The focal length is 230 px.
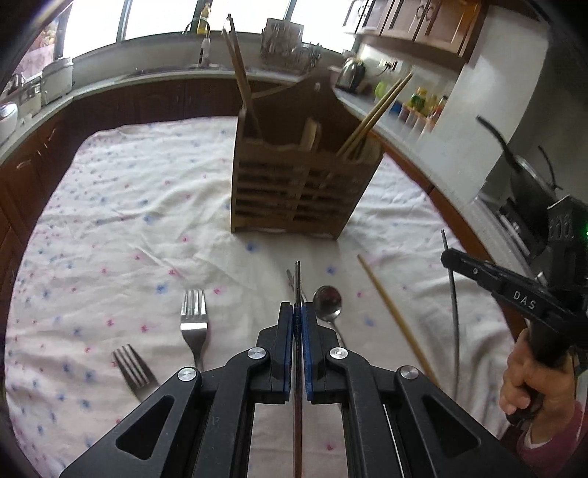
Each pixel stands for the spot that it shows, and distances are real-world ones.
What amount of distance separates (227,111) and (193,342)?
48.06 inches

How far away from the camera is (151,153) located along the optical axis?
32.3cm

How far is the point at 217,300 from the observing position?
8.01 inches

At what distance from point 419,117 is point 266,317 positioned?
1.129m

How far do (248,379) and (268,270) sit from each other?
0.182 meters

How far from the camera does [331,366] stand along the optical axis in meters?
0.069

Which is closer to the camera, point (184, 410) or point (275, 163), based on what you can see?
point (184, 410)

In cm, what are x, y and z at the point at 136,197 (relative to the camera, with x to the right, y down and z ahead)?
(-22.7, -7.7, 25.4)

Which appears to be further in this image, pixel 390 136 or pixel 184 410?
pixel 390 136

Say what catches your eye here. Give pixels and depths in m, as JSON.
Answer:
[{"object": "holder", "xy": [294, 191], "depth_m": 0.232}]

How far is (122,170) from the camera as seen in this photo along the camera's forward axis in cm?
28.1

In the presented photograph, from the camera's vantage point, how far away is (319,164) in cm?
20.9

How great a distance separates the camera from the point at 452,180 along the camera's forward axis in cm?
51.7

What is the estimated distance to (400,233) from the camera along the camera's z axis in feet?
1.150

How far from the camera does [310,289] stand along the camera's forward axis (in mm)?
241

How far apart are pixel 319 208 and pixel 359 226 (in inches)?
4.05

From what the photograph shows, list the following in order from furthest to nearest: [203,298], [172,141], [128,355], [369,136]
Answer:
[172,141]
[369,136]
[203,298]
[128,355]

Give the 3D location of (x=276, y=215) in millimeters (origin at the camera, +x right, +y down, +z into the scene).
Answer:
(-25, -42, 255)
